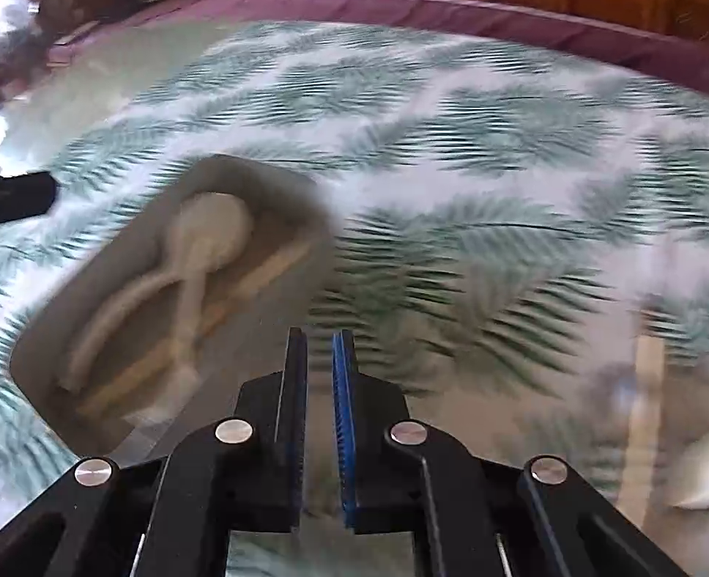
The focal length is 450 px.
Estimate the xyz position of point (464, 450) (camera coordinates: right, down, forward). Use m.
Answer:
(0.021, 0.030, 0.079)

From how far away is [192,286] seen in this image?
0.279m

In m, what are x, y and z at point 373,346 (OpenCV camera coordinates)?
(0.011, 0.033, 0.253)

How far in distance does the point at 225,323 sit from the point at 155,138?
0.274m

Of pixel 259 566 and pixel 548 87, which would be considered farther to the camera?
pixel 548 87

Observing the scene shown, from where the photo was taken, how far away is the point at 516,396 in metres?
0.225

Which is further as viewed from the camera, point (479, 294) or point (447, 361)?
point (479, 294)

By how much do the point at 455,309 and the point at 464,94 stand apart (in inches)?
10.55

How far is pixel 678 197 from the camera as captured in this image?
0.995 feet

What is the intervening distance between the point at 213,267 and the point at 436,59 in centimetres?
37.8

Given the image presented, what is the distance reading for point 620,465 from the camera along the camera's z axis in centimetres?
19.0

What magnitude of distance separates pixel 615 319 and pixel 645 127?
254 millimetres

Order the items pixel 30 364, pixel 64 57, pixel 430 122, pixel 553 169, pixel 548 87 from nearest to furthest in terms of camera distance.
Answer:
pixel 30 364 → pixel 553 169 → pixel 430 122 → pixel 548 87 → pixel 64 57

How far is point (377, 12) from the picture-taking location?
0.933m

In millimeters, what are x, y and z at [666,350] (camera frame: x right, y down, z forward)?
(189, 43, 225)

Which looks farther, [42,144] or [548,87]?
[42,144]

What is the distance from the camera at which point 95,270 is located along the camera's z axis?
9.70 inches

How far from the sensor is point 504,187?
0.328m

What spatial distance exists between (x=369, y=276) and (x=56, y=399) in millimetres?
214

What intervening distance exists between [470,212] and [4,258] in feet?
1.348

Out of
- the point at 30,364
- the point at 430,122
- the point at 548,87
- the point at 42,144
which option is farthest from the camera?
the point at 42,144

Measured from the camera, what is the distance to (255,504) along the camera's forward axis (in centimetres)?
7.0

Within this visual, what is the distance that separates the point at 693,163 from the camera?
32.9 cm
